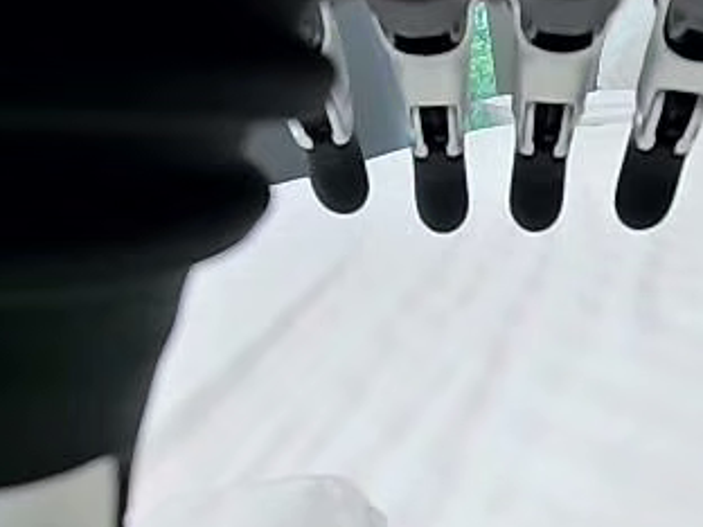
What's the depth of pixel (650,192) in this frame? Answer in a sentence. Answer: I'd estimate 15.5 centimeters.
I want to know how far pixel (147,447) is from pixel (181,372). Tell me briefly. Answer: Best guess: 8.1 centimeters.
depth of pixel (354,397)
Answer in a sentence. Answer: It's 39.5 centimeters away.
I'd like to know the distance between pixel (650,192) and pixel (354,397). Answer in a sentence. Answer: That's roughly 26.4 centimeters.
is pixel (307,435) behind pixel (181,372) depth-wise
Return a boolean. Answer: false
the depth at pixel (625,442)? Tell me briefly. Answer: 29.7 centimeters, roughly.
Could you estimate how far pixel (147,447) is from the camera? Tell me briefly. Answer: Close to 40.4 centimeters.
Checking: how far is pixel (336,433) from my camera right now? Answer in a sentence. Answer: Its depth is about 36.5 centimeters.
